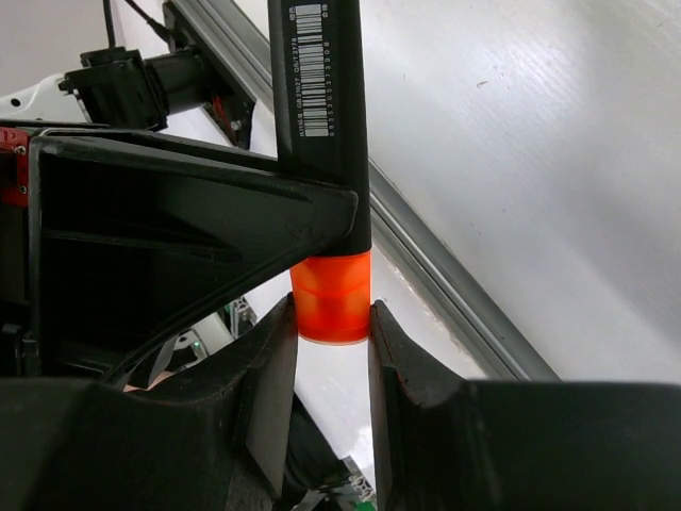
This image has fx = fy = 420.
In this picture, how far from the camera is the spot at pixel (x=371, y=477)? 704 mm
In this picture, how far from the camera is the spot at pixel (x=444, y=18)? 223 mm
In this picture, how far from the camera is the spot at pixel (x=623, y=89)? 172 mm
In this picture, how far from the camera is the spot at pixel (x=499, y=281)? 277 mm
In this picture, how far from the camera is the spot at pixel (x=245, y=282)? 117 mm
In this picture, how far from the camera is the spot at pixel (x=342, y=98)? 106 mm
